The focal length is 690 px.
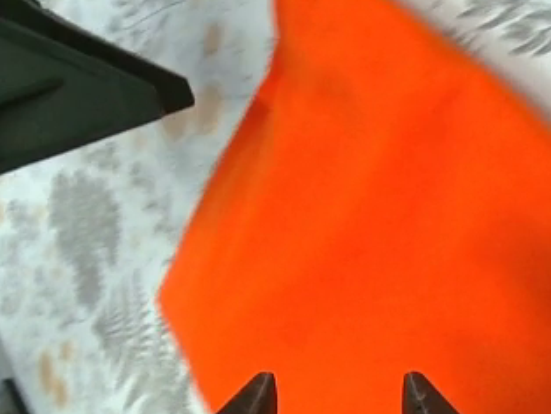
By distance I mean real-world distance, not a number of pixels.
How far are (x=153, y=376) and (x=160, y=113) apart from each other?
0.228m

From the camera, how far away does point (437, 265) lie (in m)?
0.233

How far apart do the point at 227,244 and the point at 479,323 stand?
14.0 cm

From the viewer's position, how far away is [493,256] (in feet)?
0.701

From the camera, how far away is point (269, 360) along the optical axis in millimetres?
301

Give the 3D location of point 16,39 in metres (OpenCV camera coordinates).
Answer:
(-0.091, -0.059, 0.264)

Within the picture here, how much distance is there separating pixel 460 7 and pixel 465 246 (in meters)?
0.091

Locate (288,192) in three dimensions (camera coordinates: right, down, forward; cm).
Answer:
(0.6, -0.6, 29.4)

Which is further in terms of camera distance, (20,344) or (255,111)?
(20,344)

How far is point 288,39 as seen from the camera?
0.985 ft

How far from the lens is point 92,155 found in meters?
0.544

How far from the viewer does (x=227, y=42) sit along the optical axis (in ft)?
1.284

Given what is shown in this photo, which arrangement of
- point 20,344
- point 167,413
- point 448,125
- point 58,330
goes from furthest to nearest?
point 20,344
point 58,330
point 167,413
point 448,125

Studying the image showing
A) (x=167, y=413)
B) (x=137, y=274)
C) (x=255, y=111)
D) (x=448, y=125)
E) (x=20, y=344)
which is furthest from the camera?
(x=20, y=344)

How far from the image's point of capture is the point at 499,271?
21.2 centimetres

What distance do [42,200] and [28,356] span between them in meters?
0.148

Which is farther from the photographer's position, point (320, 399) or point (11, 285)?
point (11, 285)

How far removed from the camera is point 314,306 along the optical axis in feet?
0.920

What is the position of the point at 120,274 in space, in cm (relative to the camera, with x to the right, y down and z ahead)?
(-10.7, 4.8, 49.1)

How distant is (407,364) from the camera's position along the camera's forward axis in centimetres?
24.2

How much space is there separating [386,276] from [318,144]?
0.207 feet

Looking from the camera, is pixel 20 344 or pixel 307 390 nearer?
pixel 307 390

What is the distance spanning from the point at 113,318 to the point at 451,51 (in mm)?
341
